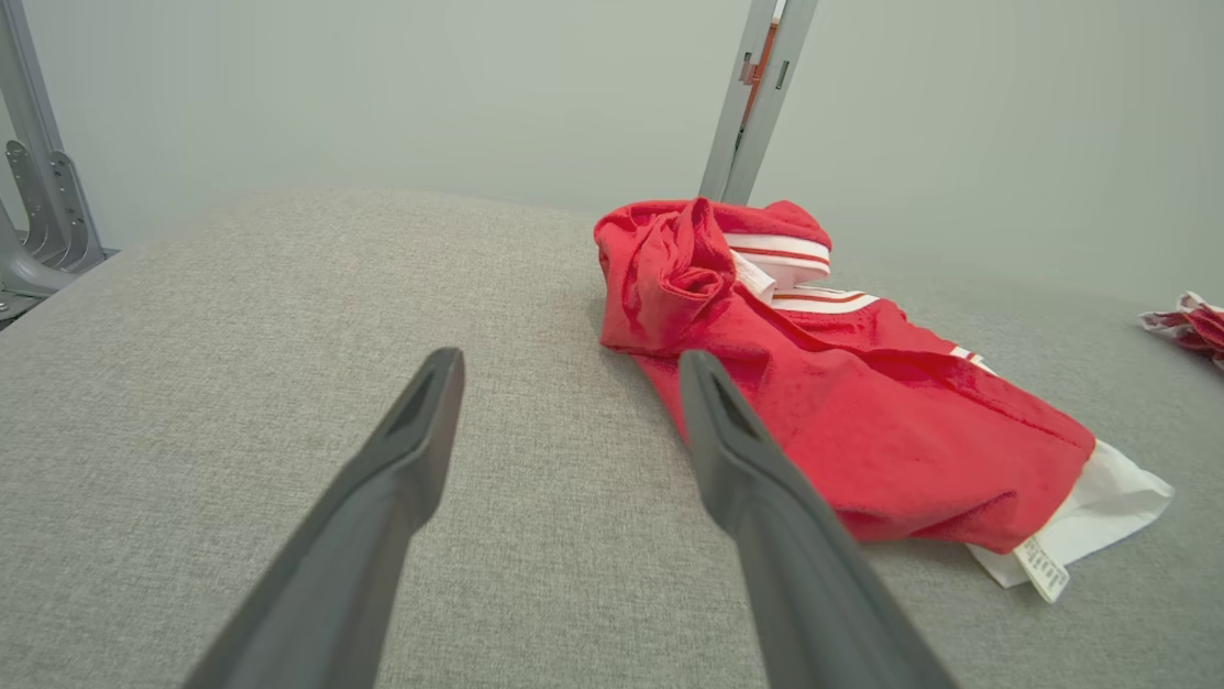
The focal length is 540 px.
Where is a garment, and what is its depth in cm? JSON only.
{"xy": [840, 400], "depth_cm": 22.4}
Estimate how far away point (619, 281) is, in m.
0.271
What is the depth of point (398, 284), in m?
0.339
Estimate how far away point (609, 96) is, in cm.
72.4
